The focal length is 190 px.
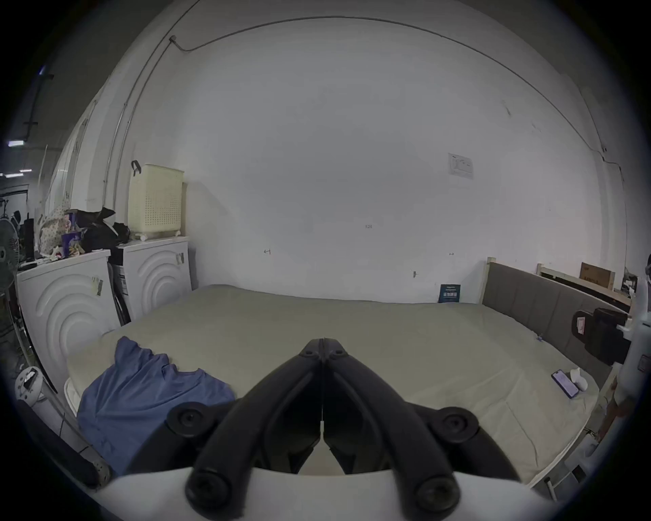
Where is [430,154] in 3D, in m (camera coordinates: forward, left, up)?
(1.033, -0.697, 0.709)

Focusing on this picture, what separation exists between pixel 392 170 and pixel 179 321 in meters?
1.420

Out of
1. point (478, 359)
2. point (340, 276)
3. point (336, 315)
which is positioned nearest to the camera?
point (478, 359)

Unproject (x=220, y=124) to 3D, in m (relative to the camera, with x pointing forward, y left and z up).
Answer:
(1.081, 0.805, 1.047)

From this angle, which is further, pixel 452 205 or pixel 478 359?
pixel 452 205

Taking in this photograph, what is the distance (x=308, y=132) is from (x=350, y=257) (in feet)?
2.840

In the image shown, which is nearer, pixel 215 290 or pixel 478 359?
pixel 478 359

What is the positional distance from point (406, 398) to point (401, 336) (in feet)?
1.166

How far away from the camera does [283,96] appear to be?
101.7 cm

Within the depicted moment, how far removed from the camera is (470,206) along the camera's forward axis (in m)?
1.066

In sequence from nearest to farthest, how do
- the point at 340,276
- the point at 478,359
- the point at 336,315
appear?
1. the point at 478,359
2. the point at 336,315
3. the point at 340,276

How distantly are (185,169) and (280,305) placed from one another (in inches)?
52.13

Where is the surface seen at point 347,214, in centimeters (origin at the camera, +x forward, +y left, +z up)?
(114.6, -12.9, 28.3)

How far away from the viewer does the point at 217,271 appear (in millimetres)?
1279

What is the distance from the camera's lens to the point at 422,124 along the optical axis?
0.993 metres

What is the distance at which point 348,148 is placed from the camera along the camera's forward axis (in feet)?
3.514

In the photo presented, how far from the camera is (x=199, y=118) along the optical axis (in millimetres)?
1074

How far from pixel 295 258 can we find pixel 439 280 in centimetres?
98.4

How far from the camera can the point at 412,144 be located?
103.1cm

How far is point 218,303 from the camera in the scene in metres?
0.939

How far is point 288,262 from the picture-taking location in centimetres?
122.0

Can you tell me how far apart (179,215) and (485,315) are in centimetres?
216.1

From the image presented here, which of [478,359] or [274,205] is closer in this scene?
[478,359]
